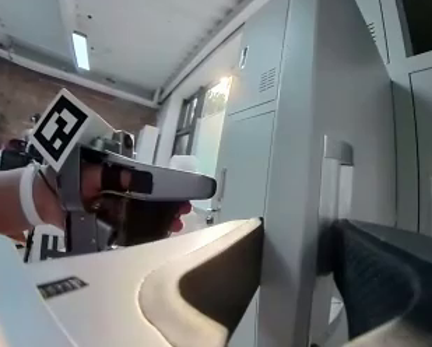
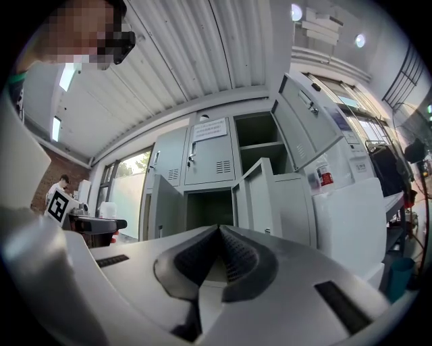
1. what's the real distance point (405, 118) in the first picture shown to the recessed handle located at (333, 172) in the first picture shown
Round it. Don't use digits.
twenty-four centimetres
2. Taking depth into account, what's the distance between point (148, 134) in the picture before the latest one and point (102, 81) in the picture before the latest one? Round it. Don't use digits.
one hundred sixty-nine centimetres
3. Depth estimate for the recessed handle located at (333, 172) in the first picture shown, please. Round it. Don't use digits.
nine centimetres
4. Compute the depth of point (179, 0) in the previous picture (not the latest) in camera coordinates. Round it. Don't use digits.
one hundred ninety-two centimetres
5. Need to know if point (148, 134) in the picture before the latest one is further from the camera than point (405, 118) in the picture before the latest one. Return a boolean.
true
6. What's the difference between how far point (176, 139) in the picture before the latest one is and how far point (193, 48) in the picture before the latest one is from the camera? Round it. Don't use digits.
one hundred forty-nine centimetres
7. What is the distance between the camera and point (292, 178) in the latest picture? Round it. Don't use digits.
thirty-nine centimetres
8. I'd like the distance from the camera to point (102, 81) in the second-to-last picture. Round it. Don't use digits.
four hundred thirty-seven centimetres
